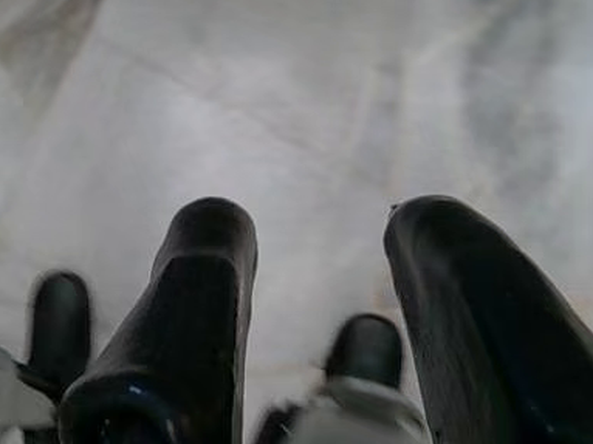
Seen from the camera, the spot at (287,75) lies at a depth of twenty-six inches.
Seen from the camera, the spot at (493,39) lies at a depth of twenty-five inches.
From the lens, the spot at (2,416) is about seventeen inches away.
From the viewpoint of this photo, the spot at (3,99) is twenty-seven inches away.
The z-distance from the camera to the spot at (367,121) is twenty-five inches.
